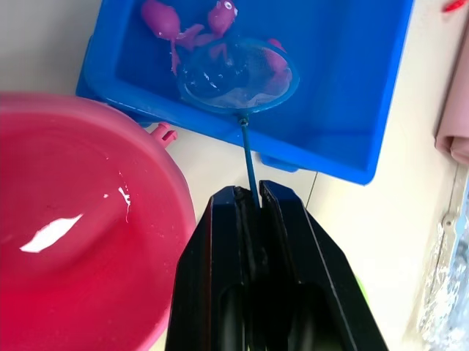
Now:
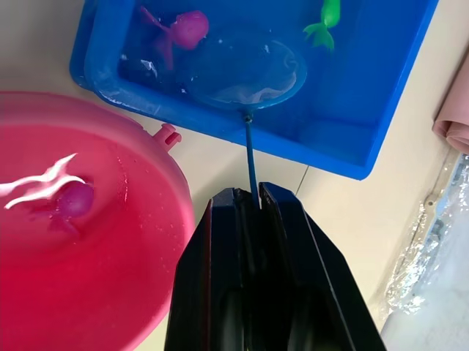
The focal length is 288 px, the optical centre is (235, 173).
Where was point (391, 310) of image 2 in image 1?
[428, 346]
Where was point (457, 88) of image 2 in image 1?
[452, 104]
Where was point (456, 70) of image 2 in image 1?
[447, 88]
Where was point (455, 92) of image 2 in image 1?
[451, 108]
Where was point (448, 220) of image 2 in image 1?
out of view
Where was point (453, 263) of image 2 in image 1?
out of view
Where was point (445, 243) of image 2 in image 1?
out of view
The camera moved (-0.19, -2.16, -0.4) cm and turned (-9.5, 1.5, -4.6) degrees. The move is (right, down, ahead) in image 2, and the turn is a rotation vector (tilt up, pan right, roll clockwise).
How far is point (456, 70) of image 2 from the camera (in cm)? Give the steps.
Same point in image 1: (447, 88)
Lens distortion: small
Without the rotation = (447, 88) rotated by (9.5, -1.5, 4.6) degrees = (456, 54)
Shift in y = 54 - 70 = -16 px
Pixels from centre = 54 - 173 = -119 px
Depth = (focal length · move down - pixels from centre · move ahead) / shift = (288 · (-2.16) - (-119) · (-0.4)) / (-16) = (-622.08 - 47.6) / (-16) = -669.68 / (-16) = 41.9 cm
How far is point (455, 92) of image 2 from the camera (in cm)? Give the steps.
Same point in image 1: (451, 108)
Lens distortion: small
Without the rotation = (451, 108) rotated by (9.5, -1.5, 4.6) degrees = (456, 76)
Shift in y = 76 - 92 = -16 px
Pixels from centre = 76 - 173 = -97 px
Depth = (focal length · move down - pixels from centre · move ahead) / shift = (288 · (-2.16) - (-97) · (-0.4)) / (-16) = (-622.08 - 38.8) / (-16) = -660.88 / (-16) = 41.3 cm
